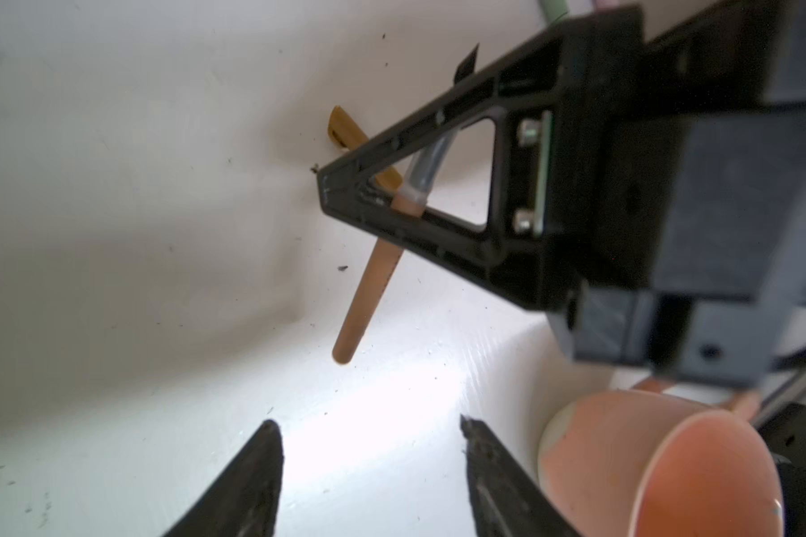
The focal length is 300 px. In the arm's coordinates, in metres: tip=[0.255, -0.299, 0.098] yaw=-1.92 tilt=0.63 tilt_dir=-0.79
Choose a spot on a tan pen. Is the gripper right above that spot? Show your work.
Tan pen: pixel (365, 298)
Where the gripper would land: (328, 375)
Error right in the image ≈ 0.005 m
Error up in the image ≈ 0.042 m
Image right, in the arm's axes = (cos(yaw), sin(yaw)) = (cos(-1.92), sin(-1.92)) = (-0.342, -0.940)
Image up, in the arm's axes = (-sin(yaw), cos(yaw)) = (0.940, -0.342)
Move = error right * image right + error up * image up = 0.005 * (-0.342, -0.940) + 0.042 * (0.940, -0.342) = (0.038, -0.019) m
New position = tip + move = (0.255, -0.299) + (0.038, -0.019) = (0.293, -0.318) m
Distance to move = sqrt(0.038^2 + (-0.019)^2) = 0.042 m
Lined up (within 0.02 m)? 0.042 >= 0.02, so no
